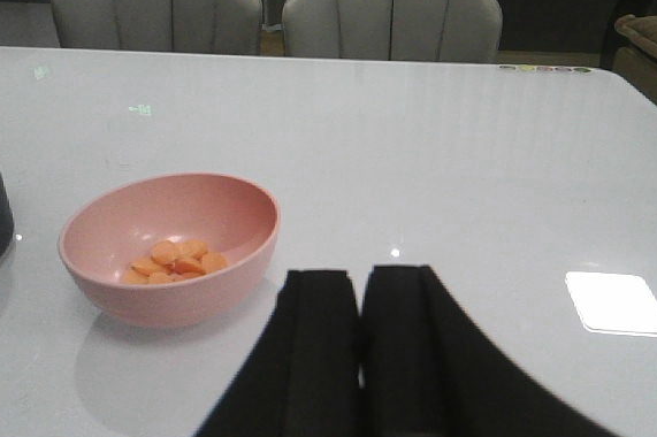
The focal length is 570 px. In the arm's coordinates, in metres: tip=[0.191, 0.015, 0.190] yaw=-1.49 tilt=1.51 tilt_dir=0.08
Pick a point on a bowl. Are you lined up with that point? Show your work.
Bowl: at (223, 209)
Spot straight below the gripper: (360, 311)
Gap right in the image ~ -0.100 m
Gap up in the image ~ 0.274 m
Image right, in the arm's axes = (cos(yaw), sin(yaw)) = (cos(-1.49), sin(-1.49)) = (0.081, -0.997)
Image up, in the arm's axes = (-sin(yaw), cos(yaw)) = (0.997, 0.081)
Move = gap right * image right + gap up * image up = -0.100 * (0.081, -0.997) + 0.274 * (0.997, 0.081) = (0.265, 0.122) m
Target = tip + move = (0.191, 0.015) + (0.265, 0.122) = (0.456, 0.137) m
Length of the move = sqrt(0.265**2 + 0.122**2) = 0.292 m
Lined up (within 0.02 m)? 0.292 >= 0.02, so no
